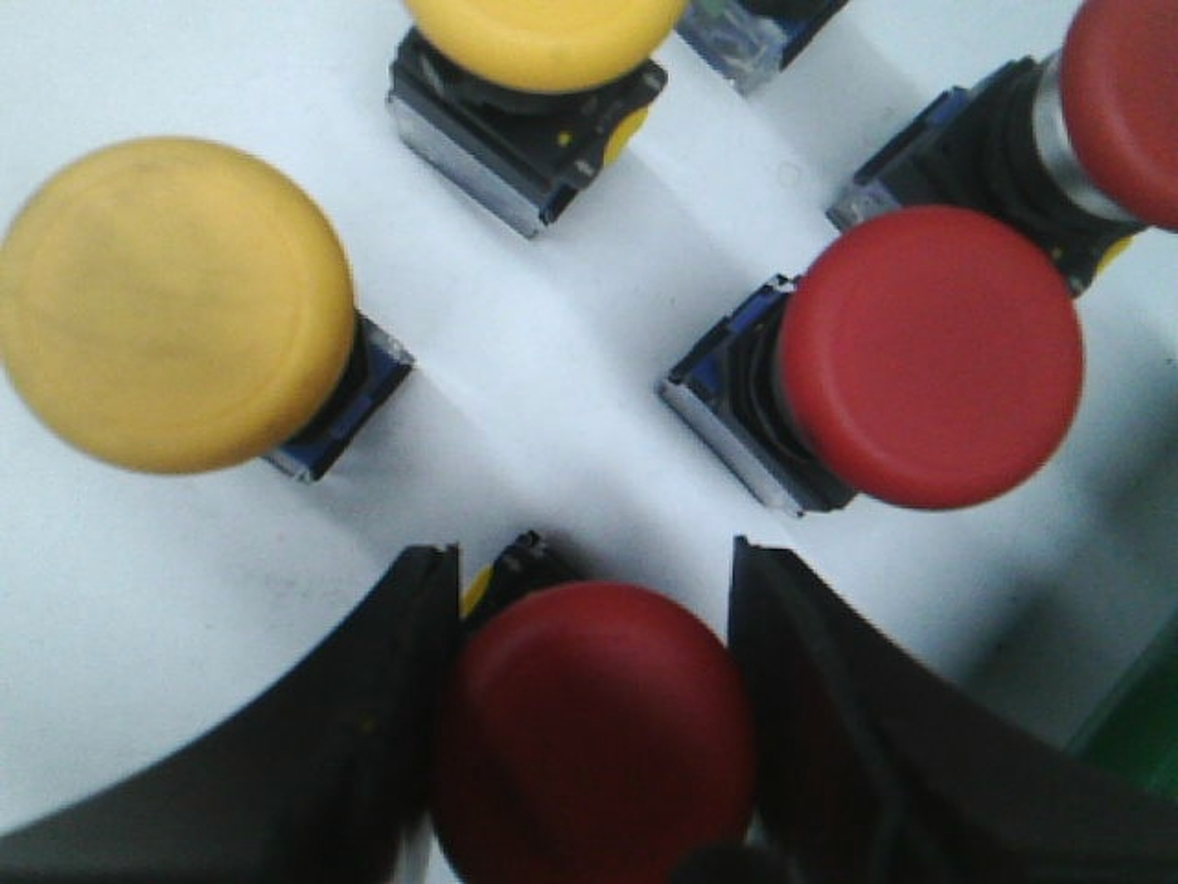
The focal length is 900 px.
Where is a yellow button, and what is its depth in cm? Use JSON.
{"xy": [177, 312], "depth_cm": 9.8}
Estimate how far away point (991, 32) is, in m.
0.20
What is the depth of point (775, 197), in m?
0.19
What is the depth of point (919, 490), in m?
0.11
